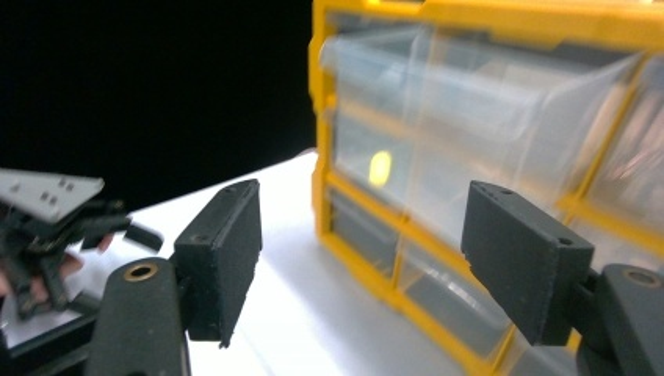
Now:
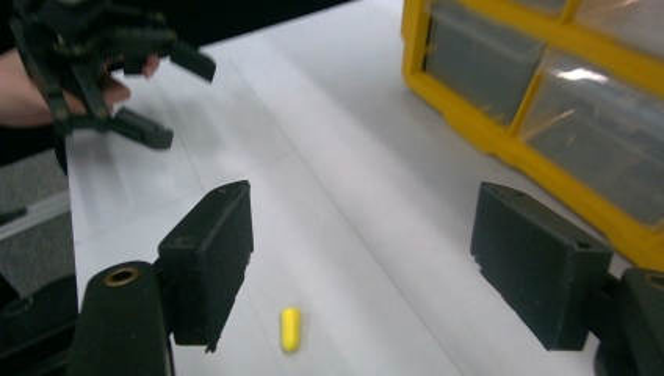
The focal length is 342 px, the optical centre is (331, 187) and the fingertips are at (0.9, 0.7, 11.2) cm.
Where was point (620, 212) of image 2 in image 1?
[467, 348]
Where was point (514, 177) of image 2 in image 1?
[398, 320]
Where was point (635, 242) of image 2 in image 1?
[476, 372]
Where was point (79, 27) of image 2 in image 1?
[54, 232]
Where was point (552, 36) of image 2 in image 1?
[400, 228]
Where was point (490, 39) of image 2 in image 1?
[367, 223]
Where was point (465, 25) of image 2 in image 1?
[352, 211]
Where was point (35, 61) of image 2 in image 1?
[12, 261]
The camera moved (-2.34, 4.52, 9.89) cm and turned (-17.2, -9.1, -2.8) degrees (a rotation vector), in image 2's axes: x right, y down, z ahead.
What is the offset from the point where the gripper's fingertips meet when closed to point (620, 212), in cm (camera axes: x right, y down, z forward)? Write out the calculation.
In image 1: (467, 348)
Lens distortion: small
With the camera's turn undone = (467, 348) rotated by (17.2, 9.1, 2.8) degrees = (513, 249)
Disparity in x = 513 - 620 = -107 px
Pixels from centre = 513 - 331 = 182 px
Depth = (focal length · move right - pixels from centre · move ahead) / disparity = (342 · (-2.34) - 182 · 9.89) / (-107) = (-800.28 - 1799.98) / (-107) = -2600.26 / (-107) = 24.3 cm
Right of the camera ≈ 20.8 cm
Down from the camera ≈ 1.8 cm
From the fingertips = (right, down, depth) - fingertips = (20.8, 1.8, 24.3) - (0.9, 0.7, 11.2) = (19.9, 1.1, 13.1) cm
Would the fingertips close on that exact spot? no
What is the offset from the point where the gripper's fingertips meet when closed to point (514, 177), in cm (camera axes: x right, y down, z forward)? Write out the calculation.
In image 1: (398, 320)
Lens distortion: small
With the camera's turn undone = (398, 320) rotated by (17.2, 9.1, 2.8) degrees = (446, 218)
Disparity in x = 446 - 514 = -68 px
Pixels from centre = 446 - 331 = 115 px
Depth = (focal length · move right - pixels from centre · move ahead) / disparity = (342 · (-2.34) - 115 · 9.89) / (-68) = (-800.28 - 1137.35) / (-68) = -1937.63 / (-68) = 28.5 cm
Right of the camera ≈ 15.4 cm
Down from the camera ≈ -0.8 cm
From the fingertips = (right, down, depth) - fingertips = (15.4, -0.8, 28.5) - (0.9, 0.7, 11.2) = (14.5, -1.5, 17.3) cm
Would the fingertips close on that exact spot? no
